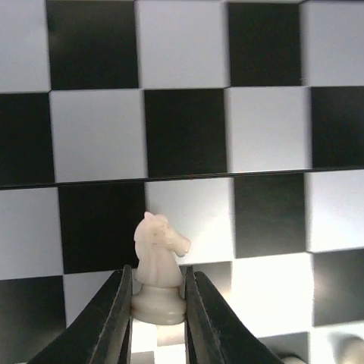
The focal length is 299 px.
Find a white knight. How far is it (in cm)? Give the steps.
Location: (158, 261)
Endpoints: (158, 324), (163, 215)
Apparent span = sqrt((163 - 158)**2 + (324 - 215)**2) = 109 px
Physical span ~ 3.1 cm
Distance from the camera = focal length * physical span / apparent span = 299 * 3.1 / 109 = 8.5 cm
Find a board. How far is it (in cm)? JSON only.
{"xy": [187, 129], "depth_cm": 10.8}
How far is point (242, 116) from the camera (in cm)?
11.0
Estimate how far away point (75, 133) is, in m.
0.104
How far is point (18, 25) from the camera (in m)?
0.100
